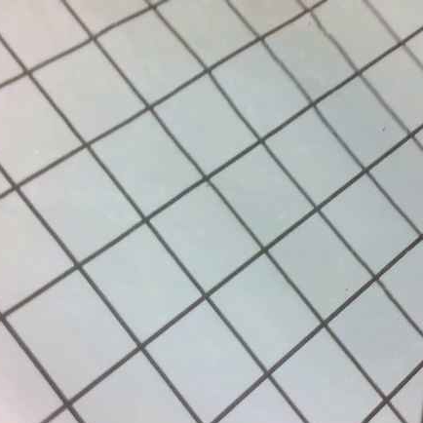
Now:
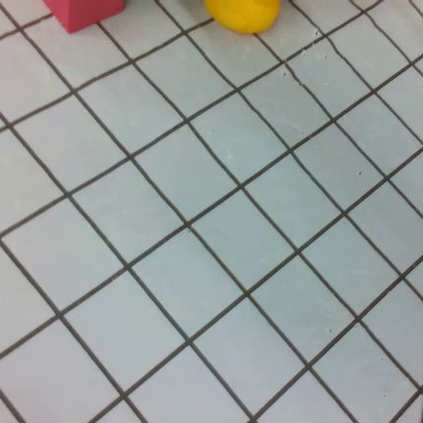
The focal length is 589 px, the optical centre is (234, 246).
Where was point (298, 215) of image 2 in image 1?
[319, 172]
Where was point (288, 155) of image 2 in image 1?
[310, 109]
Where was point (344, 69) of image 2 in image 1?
[372, 19]
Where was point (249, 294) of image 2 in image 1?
[267, 251]
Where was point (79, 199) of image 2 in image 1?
[98, 150]
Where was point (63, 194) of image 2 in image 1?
[82, 144]
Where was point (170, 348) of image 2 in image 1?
[186, 302]
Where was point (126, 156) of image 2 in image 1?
[145, 106]
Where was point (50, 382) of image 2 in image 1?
[69, 331]
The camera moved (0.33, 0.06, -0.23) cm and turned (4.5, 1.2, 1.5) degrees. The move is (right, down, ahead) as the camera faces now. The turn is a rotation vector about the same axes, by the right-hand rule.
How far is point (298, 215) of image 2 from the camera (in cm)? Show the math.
In image 1: (319, 172)
Lens distortion: small
With the camera's turn undone = (319, 172) rotated by (-4.5, -1.2, -1.5) degrees = (305, 217)
Disparity in x = 305 - 298 = 7 px, too small to triangulate
Depth by eye ≈ 33.2 cm
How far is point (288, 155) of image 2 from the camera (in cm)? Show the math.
In image 1: (310, 109)
Lens distortion: small
With the camera's turn undone = (310, 109) rotated by (-4.5, -1.2, -1.5) degrees = (293, 156)
Disparity in x = 293 - 288 = 5 px, too small to triangulate
Depth by eye ≈ 34.4 cm
